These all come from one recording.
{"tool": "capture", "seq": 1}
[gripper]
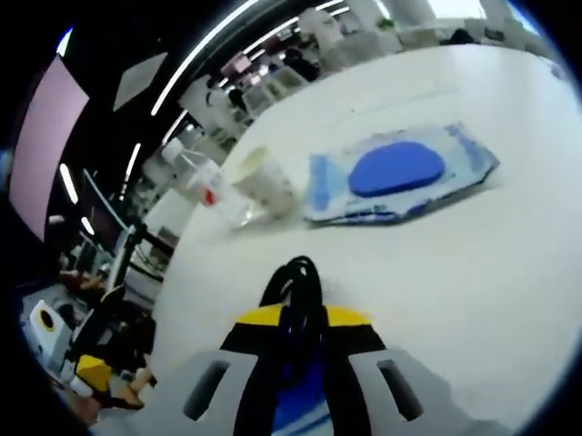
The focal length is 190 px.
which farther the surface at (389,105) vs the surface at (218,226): the surface at (218,226)
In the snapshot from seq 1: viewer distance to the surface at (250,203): 34 cm
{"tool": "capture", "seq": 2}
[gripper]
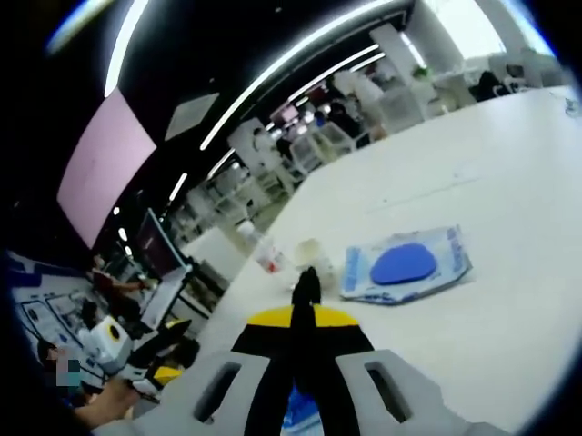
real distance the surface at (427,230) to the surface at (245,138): 559 cm
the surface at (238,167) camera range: 520 cm
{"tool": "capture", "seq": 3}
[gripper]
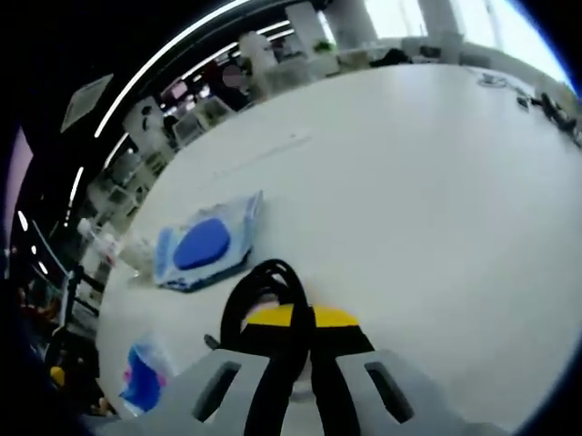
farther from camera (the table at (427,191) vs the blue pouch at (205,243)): the blue pouch
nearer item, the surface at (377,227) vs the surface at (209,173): the surface at (377,227)
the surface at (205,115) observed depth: 232 cm
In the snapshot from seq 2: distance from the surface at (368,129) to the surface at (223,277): 239 cm
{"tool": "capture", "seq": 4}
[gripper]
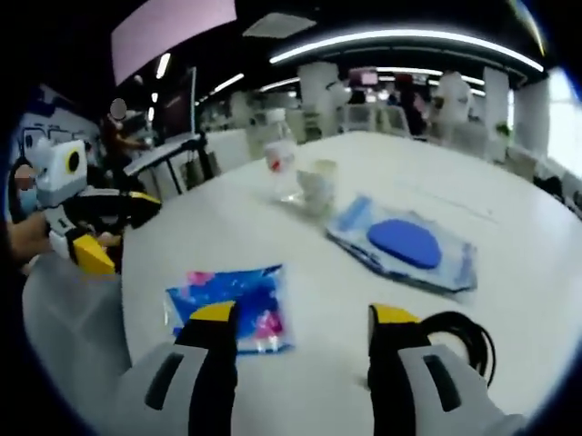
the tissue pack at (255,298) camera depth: 17 cm
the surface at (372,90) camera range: 264 cm
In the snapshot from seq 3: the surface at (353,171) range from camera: 23 cm
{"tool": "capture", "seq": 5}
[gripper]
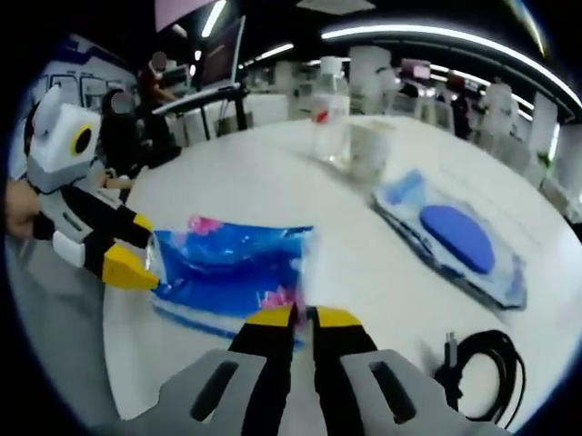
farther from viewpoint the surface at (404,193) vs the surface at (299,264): the surface at (404,193)
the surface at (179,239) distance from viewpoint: 14 cm
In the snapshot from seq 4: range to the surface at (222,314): 9 cm
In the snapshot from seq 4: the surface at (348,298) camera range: 19 cm
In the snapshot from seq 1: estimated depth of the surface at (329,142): 32 cm
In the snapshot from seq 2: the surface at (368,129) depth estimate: 208 cm
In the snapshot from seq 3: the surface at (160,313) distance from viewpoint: 21 cm
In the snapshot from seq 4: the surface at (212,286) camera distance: 20 cm
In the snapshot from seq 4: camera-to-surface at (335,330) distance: 16 cm
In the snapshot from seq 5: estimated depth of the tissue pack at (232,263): 14 cm
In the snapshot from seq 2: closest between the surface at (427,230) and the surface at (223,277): the surface at (427,230)
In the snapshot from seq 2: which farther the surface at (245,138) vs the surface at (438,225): the surface at (245,138)
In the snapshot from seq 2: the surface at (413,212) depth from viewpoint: 36 cm
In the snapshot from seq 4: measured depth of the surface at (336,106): 268 cm
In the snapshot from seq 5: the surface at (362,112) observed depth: 304 cm
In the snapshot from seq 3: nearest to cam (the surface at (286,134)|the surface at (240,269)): the surface at (240,269)
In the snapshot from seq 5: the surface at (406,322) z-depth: 11 cm
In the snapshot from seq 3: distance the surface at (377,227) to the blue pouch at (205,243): 21 cm
